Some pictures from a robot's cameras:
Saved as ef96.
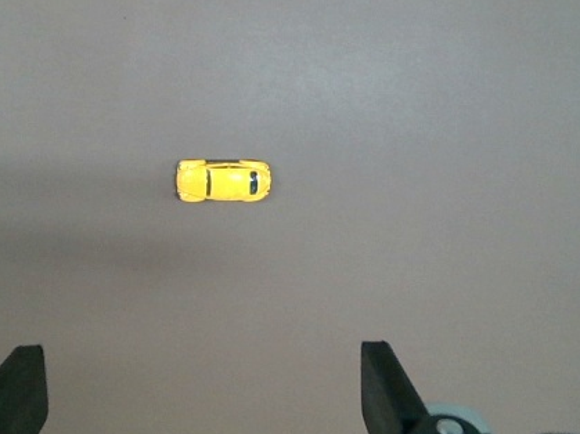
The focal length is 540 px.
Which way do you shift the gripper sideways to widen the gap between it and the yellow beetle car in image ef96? right
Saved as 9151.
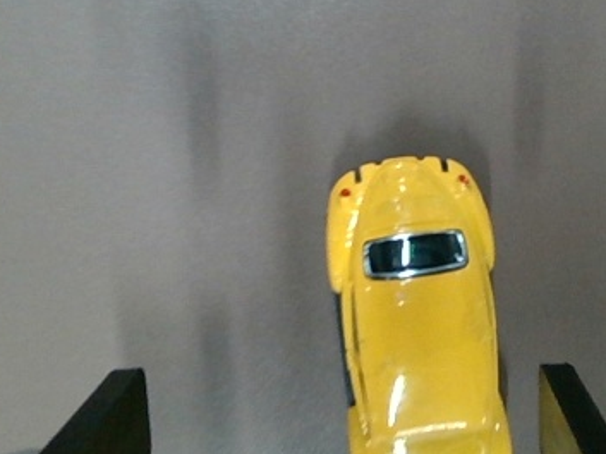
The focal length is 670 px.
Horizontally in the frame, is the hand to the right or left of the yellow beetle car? left
